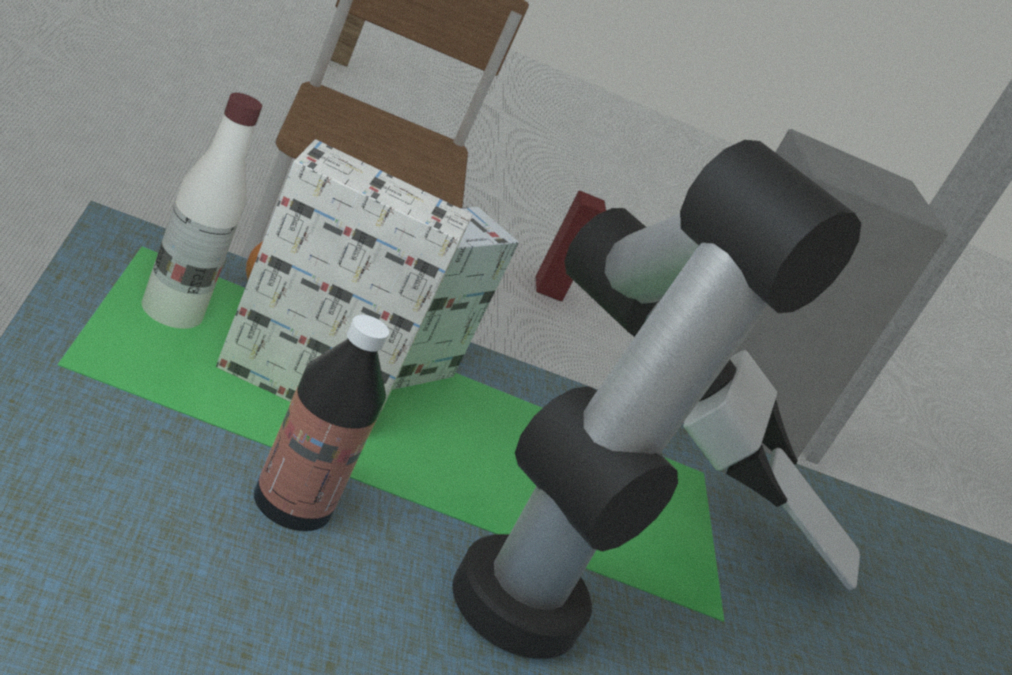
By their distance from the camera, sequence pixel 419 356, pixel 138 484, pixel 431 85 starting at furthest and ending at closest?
pixel 431 85, pixel 419 356, pixel 138 484

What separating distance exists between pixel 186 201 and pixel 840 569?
728mm

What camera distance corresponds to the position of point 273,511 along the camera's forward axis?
3.507 ft

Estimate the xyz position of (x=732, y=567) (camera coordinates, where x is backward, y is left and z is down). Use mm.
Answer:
(-1301, -226, 230)

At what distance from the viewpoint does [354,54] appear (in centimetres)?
484.4

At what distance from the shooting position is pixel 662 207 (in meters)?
4.868

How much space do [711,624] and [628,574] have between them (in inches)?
3.50

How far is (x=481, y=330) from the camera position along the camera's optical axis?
3.496 m

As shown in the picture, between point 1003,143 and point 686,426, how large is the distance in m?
2.335

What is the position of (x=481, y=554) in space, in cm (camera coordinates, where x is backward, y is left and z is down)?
(-109.3, 2.1, 18.2)

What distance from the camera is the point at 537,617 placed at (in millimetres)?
1055

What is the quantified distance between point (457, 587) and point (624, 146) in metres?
4.334

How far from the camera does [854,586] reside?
130.6 cm

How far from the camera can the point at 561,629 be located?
105.6cm

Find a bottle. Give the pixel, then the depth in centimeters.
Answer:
(203, 222), 118.3 centimeters

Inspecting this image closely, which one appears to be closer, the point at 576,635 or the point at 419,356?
the point at 576,635

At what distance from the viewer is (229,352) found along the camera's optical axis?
1.205m

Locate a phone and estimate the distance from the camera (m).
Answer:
(816,521), 1.315 m

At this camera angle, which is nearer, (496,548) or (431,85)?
(496,548)
